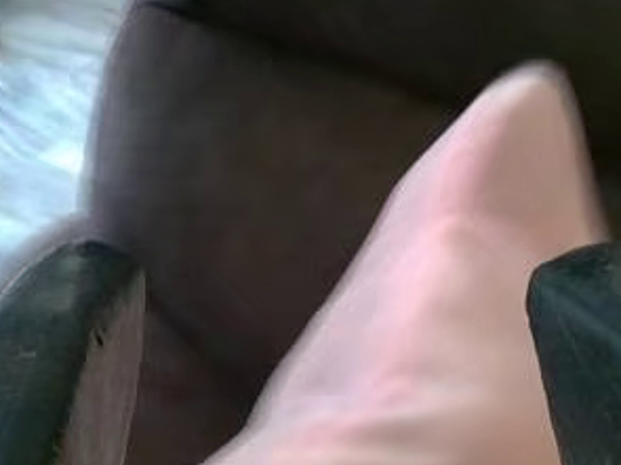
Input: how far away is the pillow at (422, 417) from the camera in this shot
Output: 26.0 cm.
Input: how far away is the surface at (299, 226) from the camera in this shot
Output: 53.8 cm.
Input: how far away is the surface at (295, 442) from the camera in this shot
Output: 26.3 cm.
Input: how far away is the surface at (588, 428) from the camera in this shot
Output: 8.6 cm.
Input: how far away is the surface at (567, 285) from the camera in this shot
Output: 9.1 cm.
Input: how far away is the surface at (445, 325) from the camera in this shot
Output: 29.8 cm.
